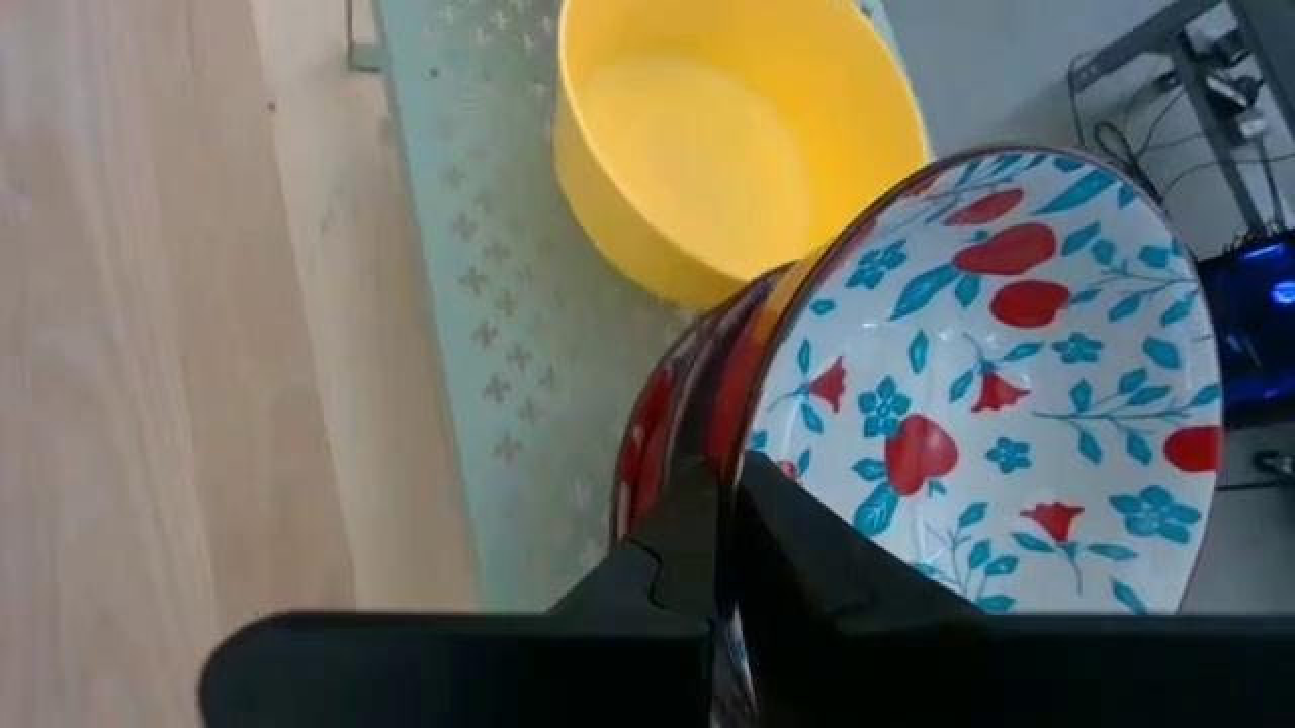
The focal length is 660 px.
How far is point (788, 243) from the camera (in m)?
0.22
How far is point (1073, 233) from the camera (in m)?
0.14
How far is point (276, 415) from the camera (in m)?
0.28
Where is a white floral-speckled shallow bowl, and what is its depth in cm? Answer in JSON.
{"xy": [986, 405], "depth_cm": 16.1}
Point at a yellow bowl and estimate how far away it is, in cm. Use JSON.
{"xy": [739, 122], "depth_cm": 23.1}
